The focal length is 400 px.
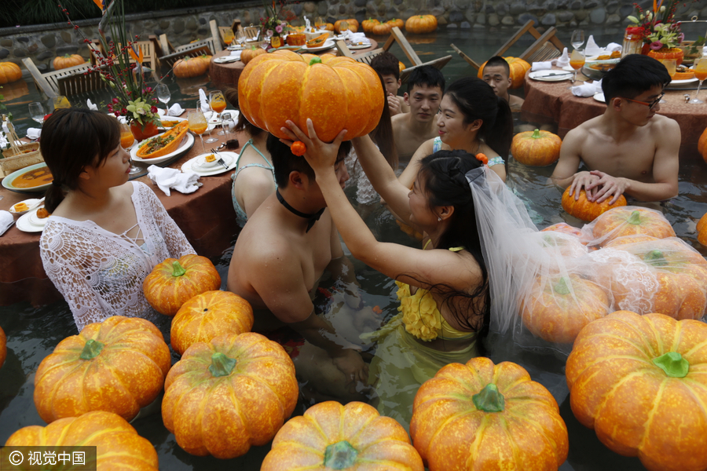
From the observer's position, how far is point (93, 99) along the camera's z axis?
10.2 metres

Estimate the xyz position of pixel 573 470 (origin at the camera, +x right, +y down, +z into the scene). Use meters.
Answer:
(1.21, 1.29, 2.21)

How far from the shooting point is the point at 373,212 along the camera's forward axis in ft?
17.9

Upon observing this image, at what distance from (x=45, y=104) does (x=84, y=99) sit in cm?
269

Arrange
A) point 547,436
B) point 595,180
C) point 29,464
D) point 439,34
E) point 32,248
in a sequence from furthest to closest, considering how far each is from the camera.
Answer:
point 439,34 > point 595,180 > point 32,248 > point 547,436 > point 29,464

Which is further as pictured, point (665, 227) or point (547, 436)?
point (665, 227)

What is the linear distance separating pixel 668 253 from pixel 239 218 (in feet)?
13.1

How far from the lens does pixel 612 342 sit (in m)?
2.03

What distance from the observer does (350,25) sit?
15664 millimetres

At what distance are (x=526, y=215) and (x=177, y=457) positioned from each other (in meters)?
2.72

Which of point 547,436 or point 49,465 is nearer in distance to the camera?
point 49,465

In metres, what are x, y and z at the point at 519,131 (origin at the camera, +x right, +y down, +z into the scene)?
(2.96, -1.85, 7.17)

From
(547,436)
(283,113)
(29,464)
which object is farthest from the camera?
(283,113)

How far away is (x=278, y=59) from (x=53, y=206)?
7.75 ft

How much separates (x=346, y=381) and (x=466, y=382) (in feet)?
3.29

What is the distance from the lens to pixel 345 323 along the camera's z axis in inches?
138

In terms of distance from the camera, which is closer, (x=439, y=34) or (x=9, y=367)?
(x=9, y=367)

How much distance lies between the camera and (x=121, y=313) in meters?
3.30

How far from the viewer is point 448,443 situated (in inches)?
68.3

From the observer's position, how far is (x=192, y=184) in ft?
14.2

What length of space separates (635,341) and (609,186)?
9.20 feet

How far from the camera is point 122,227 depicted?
3.31 metres

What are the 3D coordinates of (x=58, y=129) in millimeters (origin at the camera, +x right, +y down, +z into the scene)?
(-1995, -720, 2725)
